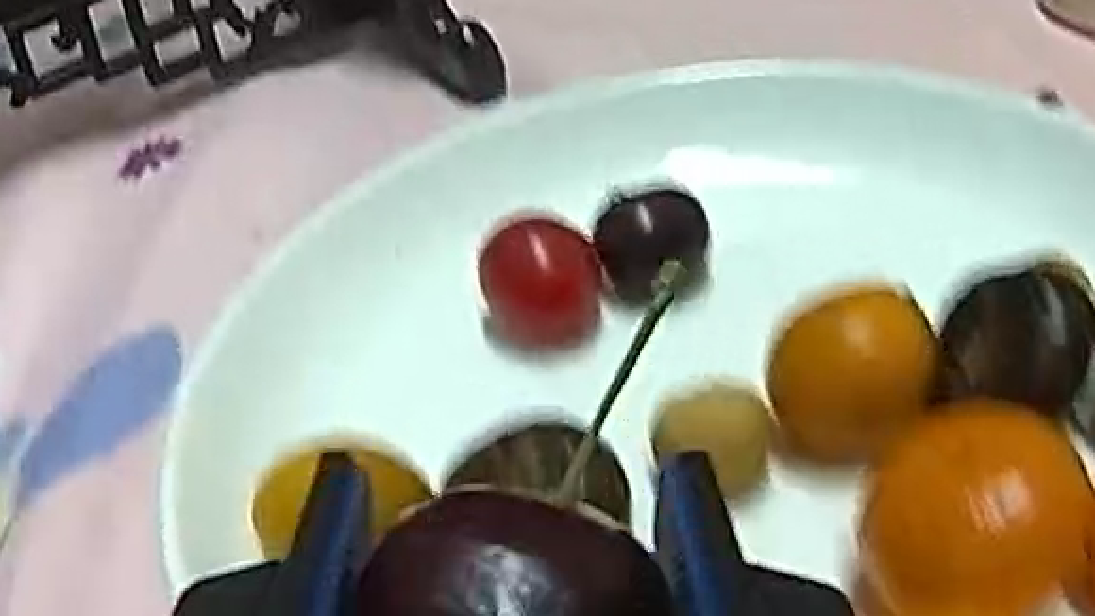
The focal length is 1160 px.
Query: Would a gripper nudging the plate at pixel x=321, y=312 straight to the image's vertical midline push it right or left?
Result: right
Query: After a quarter turn to the right, which edge would the plate at pixel x=321, y=312 be closer to, the top or bottom?
Result: top
